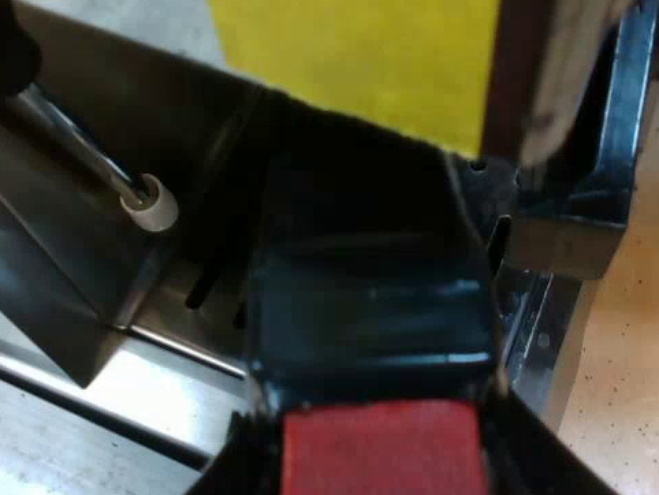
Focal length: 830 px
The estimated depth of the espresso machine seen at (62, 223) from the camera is 21.5 cm.
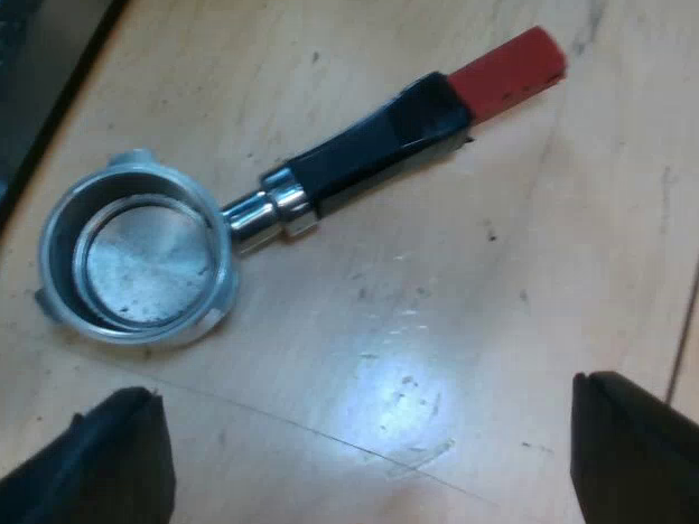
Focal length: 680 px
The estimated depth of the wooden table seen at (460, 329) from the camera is 25.5 cm.
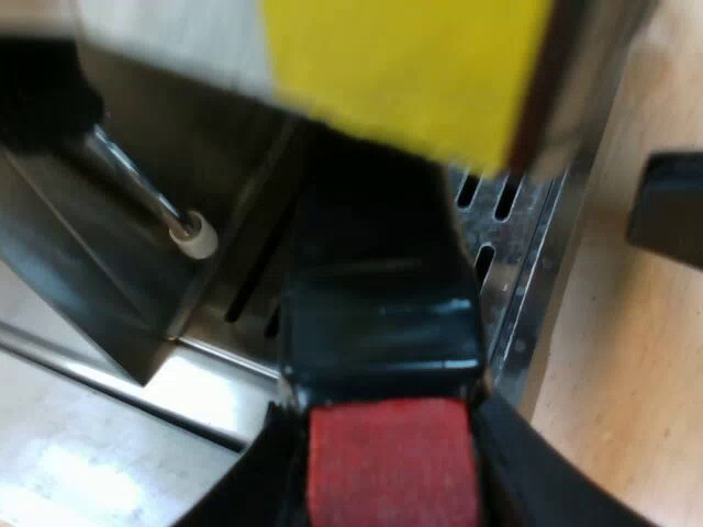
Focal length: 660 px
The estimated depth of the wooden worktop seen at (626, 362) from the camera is 29.0 cm.
